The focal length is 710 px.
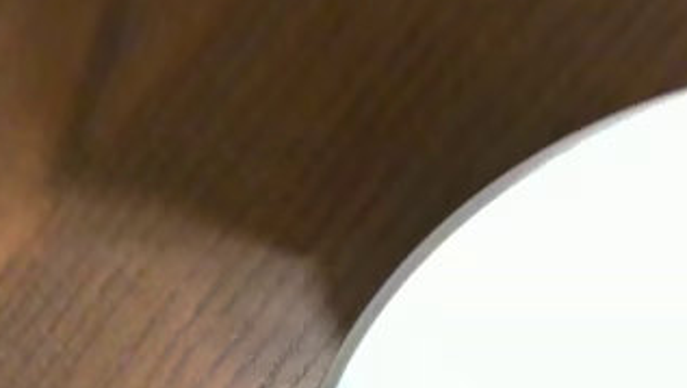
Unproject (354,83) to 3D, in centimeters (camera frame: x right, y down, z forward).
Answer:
(0.2, -1.8, 11.9)

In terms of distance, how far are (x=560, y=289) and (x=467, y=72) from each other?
0.128 ft

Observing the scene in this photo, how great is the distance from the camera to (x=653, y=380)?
0.123 m

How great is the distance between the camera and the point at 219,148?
4.82 inches

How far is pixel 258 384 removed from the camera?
5.14 inches

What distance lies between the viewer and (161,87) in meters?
0.121

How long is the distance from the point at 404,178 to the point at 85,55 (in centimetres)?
5.9

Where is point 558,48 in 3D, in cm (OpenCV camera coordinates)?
(3.4, -2.3, 11.7)

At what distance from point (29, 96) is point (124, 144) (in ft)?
0.062

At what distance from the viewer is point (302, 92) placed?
120mm

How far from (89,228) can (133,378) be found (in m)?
0.030

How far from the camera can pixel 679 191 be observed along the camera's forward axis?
0.374 feet

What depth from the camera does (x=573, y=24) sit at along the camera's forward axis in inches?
4.56

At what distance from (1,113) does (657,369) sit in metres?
0.124

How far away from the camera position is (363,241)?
124mm

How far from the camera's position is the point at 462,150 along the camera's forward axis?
0.120 metres

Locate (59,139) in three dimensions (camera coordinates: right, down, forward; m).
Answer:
(-0.051, -0.010, 0.124)

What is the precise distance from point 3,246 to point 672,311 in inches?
4.71
